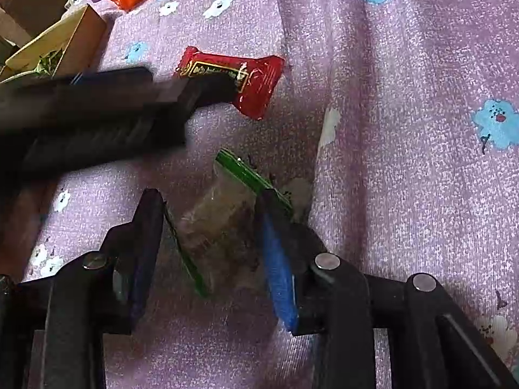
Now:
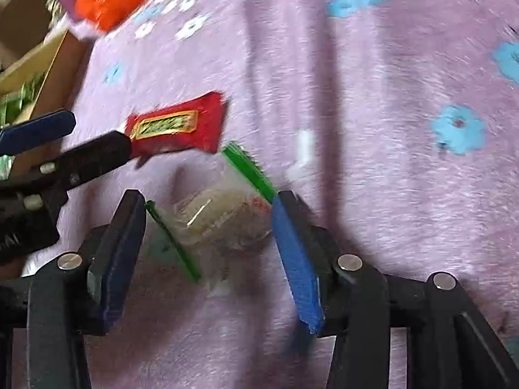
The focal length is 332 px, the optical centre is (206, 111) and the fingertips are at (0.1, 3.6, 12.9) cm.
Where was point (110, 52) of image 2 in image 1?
[132, 30]
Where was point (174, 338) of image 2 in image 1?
[196, 331]
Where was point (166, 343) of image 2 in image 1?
[186, 337]
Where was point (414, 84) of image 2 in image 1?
[456, 76]
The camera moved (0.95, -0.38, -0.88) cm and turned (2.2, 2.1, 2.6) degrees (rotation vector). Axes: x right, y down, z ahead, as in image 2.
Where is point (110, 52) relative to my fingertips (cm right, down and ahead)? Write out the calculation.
Match in image 1: (132, 30)
Lens distortion: small
With the camera's turn undone = (132, 30) rotated by (-2.2, -2.1, -2.6) degrees = (116, 46)
Shift in x = 116 − 110 = 6 px, too small to triangulate
Depth by eye ≈ 32.7 cm
Right of the camera ≈ -9.8 cm
Down from the camera ≈ -6.1 cm
From the fingertips = (right, down, depth) − fingertips = (-9.8, -6.1, 32.7) − (0.1, 3.6, 12.9) = (-9.9, -9.7, 19.8) cm
Would the fingertips close on that exact spot? no
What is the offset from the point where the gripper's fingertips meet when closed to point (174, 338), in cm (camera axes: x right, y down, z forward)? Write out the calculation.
Match in image 1: (196, 331)
Lens distortion: too large to triangulate
Depth by eye ≈ 11.9 cm
Right of the camera ≈ -1.4 cm
Down from the camera ≈ 9.8 cm
From the fingertips = (right, down, depth) − fingertips = (-1.4, 9.8, 11.9) − (0.1, 3.6, 12.9) = (-1.5, 6.2, -1.0) cm
Would the fingertips close on that exact spot? no
